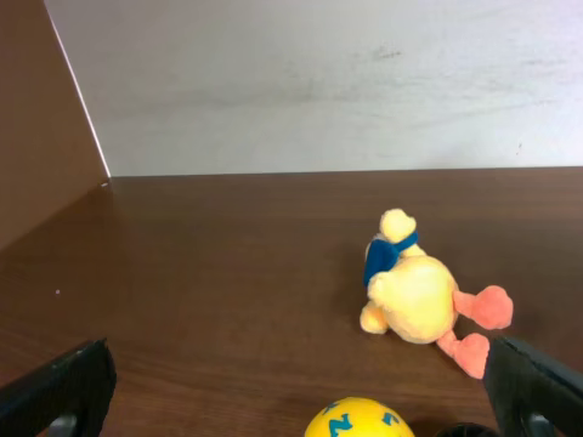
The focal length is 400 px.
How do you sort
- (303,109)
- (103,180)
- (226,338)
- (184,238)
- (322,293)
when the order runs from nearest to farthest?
(226,338) < (322,293) < (184,238) < (303,109) < (103,180)

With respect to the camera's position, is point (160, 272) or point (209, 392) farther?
point (160, 272)

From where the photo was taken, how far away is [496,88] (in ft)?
1.72

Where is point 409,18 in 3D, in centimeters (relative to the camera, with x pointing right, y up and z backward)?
(15.5, 26.1, -50.8)

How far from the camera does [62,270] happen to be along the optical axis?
48.9cm

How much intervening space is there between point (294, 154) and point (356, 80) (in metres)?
0.15

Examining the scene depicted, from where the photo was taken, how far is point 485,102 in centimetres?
53.6

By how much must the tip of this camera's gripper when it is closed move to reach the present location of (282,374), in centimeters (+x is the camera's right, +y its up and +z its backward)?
(-0.9, -8.7, -21.1)

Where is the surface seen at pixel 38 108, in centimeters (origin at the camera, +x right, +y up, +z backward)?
(-39.1, 17.0, -61.5)

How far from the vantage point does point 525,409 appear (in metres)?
0.08

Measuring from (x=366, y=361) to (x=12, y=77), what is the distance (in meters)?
0.62

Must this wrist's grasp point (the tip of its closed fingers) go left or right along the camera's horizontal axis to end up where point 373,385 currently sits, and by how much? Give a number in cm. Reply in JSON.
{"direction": "right", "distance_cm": 5.8}

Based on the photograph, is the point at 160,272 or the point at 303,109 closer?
the point at 160,272

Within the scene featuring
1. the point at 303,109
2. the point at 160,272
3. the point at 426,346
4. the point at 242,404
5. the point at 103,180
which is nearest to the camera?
the point at 242,404

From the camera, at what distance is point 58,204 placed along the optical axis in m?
0.65

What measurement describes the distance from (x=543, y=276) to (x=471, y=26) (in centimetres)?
32.9

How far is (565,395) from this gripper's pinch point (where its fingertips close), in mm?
54

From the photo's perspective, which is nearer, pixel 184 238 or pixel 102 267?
pixel 102 267

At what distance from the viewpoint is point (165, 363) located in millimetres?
334

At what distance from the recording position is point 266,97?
0.61 metres

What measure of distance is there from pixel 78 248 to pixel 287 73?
1.250 feet

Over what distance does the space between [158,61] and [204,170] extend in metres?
0.19

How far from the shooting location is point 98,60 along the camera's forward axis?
65.2 centimetres

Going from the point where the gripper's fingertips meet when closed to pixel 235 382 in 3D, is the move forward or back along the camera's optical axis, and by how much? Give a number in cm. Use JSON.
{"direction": "forward", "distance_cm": 21.1}

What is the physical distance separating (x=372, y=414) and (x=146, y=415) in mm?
179

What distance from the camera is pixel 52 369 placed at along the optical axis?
0.08 metres

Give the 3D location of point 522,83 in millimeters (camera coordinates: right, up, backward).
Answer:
(308, 180, -512)
